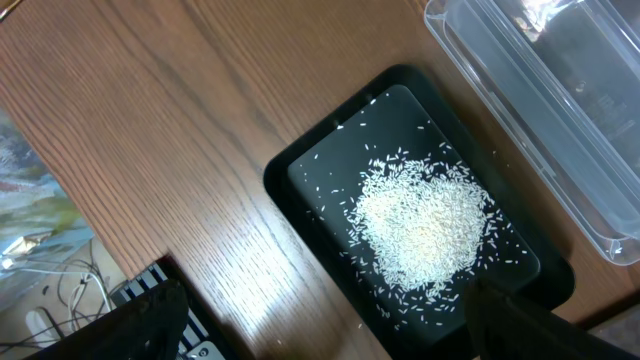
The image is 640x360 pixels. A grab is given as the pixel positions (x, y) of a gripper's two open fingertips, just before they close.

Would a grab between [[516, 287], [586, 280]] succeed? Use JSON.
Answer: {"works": true}

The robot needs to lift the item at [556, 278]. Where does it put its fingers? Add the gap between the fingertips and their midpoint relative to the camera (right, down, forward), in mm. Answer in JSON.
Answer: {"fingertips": [[544, 263], [577, 266]], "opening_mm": 30, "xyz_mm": [239, 85, 321]}

